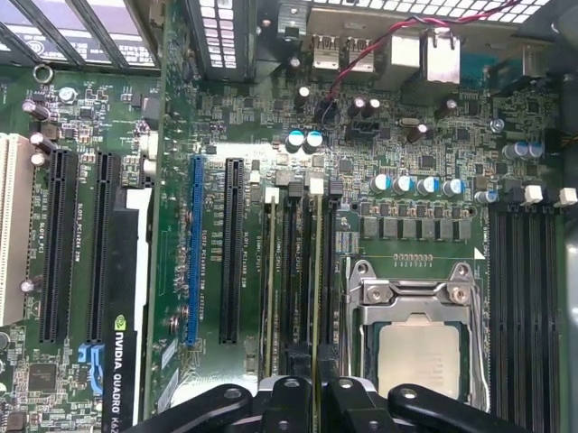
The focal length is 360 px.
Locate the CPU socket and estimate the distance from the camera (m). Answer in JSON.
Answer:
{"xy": [416, 338], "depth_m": 0.181}

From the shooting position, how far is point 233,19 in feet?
0.45

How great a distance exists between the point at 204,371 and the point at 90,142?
0.414 feet

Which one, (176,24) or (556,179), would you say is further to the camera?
(556,179)

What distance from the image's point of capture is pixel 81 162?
17.5cm

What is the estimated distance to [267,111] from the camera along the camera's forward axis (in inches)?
7.35

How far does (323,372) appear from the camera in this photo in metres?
0.13

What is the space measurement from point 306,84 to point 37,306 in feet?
0.56

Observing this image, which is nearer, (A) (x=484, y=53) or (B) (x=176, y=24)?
(B) (x=176, y=24)

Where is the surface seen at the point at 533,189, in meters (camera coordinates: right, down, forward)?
(0.126, -0.016, 0.181)

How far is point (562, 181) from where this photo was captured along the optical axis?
20.2cm

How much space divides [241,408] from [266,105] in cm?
14.3

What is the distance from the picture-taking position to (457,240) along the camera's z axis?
0.629 feet

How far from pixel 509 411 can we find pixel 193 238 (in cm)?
18.9

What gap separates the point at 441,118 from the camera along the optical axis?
0.20m

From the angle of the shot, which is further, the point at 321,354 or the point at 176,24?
the point at 321,354

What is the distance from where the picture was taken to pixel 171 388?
13.5 centimetres

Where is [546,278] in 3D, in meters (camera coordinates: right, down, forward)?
(0.144, 0.031, 0.196)
